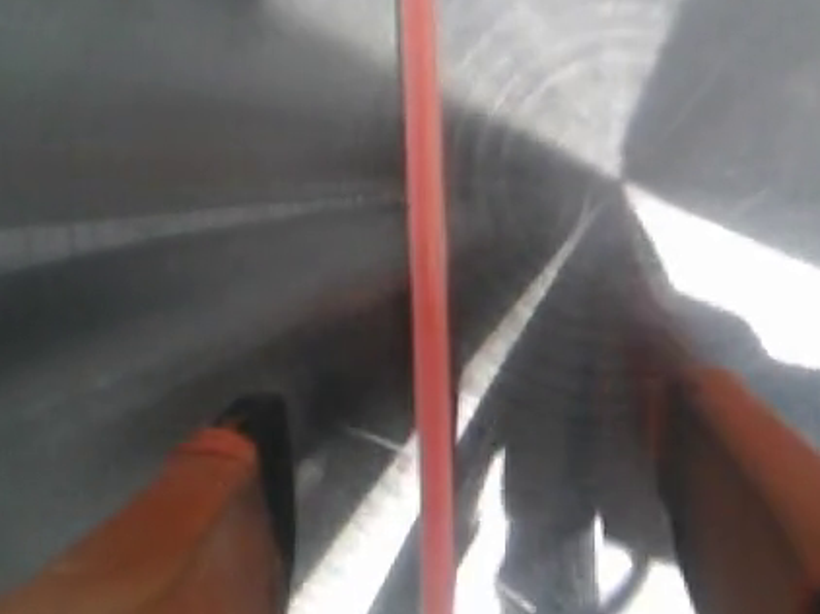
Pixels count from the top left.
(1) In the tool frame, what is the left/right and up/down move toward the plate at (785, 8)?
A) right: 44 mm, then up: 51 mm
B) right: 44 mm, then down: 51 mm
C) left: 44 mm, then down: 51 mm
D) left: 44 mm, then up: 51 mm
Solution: A
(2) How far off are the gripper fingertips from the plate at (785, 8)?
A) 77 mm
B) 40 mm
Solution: A
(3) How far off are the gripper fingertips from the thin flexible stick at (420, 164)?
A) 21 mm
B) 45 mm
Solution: B
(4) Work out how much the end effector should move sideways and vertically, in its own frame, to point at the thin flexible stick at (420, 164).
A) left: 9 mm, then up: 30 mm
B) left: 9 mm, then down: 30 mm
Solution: A
